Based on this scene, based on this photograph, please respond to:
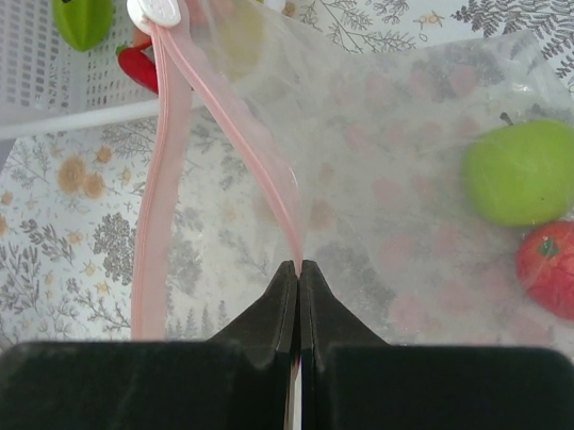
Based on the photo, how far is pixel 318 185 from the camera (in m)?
0.390

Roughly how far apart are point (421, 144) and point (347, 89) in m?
0.087

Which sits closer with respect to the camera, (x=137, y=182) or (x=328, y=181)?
(x=328, y=181)

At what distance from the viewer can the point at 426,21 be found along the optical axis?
364mm

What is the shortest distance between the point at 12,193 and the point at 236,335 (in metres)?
0.595

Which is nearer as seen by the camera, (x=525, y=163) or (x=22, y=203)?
(x=525, y=163)

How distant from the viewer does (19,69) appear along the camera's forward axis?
18.45 inches

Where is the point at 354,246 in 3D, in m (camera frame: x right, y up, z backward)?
(0.060, -0.028, -0.372)

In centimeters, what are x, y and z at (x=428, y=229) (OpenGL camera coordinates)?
(11.9, -1.2, -34.8)

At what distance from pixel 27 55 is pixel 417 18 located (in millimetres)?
422

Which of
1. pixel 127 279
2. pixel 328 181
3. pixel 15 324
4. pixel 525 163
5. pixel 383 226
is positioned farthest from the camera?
pixel 15 324

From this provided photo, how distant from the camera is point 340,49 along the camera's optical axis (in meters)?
0.393

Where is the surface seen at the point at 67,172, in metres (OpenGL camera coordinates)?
(-0.270, 0.052, -0.522)

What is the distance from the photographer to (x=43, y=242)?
1.734 feet

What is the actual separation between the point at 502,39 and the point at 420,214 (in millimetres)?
159

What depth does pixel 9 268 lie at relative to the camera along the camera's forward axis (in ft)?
1.803

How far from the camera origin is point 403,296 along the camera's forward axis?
1.154ft

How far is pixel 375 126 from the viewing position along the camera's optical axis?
0.374m

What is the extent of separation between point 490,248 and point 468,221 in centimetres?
2.7

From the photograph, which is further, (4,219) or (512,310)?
(4,219)

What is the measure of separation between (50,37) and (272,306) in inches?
21.01

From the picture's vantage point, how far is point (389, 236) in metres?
0.360

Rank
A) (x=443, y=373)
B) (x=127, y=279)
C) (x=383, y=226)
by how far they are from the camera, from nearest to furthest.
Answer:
1. (x=443, y=373)
2. (x=383, y=226)
3. (x=127, y=279)
